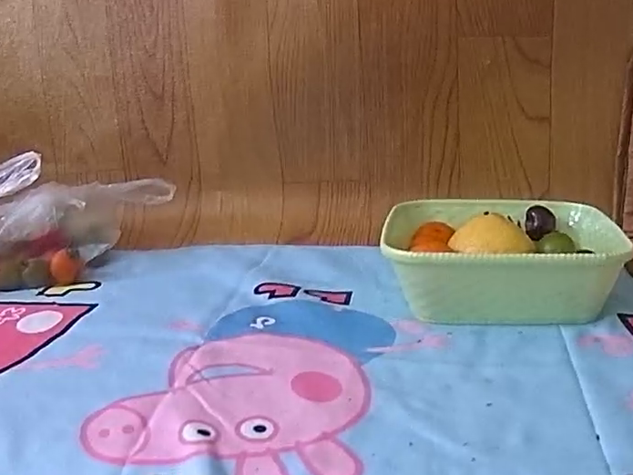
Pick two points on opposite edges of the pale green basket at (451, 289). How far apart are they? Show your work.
True span ≈ 14.9 cm
Edge pixels: (391, 262), (626, 262)
Apparent span = 626 - 391 = 235 px
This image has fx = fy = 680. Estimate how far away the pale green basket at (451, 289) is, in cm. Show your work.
Depth = focal length * true span / apparent span = 680 * 14.9 / 235 = 43.1 cm
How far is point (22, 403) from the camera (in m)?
0.360
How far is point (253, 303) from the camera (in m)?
0.493
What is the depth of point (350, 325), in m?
0.452
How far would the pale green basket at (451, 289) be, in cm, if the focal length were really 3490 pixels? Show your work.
Depth = focal length * true span / apparent span = 3490 * 14.9 / 235 = 221.3 cm
